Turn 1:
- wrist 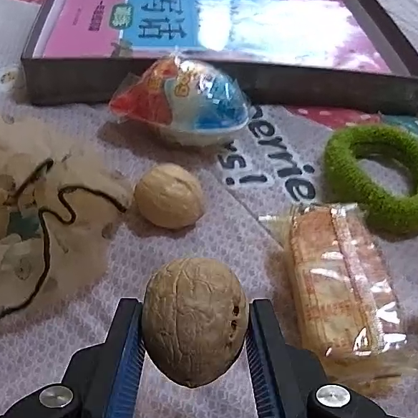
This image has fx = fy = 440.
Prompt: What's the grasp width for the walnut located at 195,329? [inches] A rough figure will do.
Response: 1 inch.

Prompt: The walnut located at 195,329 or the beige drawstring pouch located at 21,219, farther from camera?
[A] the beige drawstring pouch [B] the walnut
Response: [A] the beige drawstring pouch

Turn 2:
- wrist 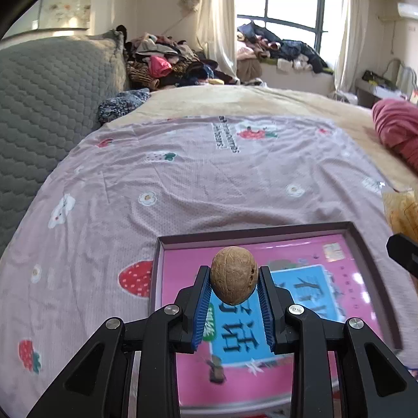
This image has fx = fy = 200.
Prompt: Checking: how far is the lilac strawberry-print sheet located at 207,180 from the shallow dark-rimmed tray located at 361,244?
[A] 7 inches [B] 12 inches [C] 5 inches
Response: [B] 12 inches

